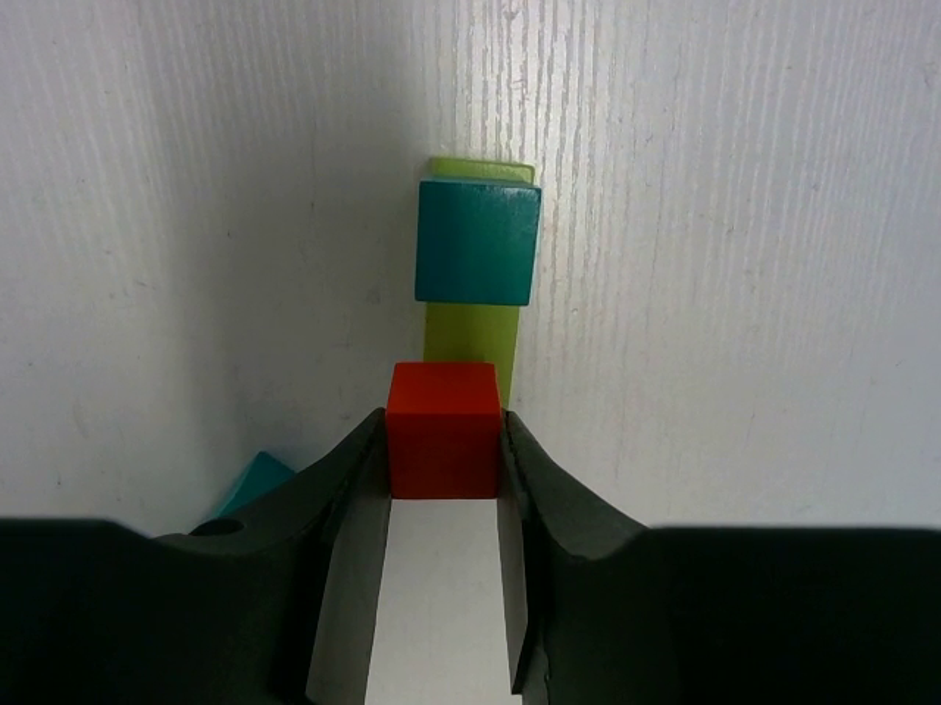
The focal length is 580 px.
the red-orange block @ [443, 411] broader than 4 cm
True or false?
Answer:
false
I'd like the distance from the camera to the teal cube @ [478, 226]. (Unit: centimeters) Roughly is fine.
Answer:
Its depth is about 12 cm.
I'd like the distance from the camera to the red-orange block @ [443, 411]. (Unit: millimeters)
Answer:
Its depth is about 129 mm.
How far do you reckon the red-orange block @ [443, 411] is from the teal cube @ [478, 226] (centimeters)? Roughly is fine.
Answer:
The distance is about 4 cm.
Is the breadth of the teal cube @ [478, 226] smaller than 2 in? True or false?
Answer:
true
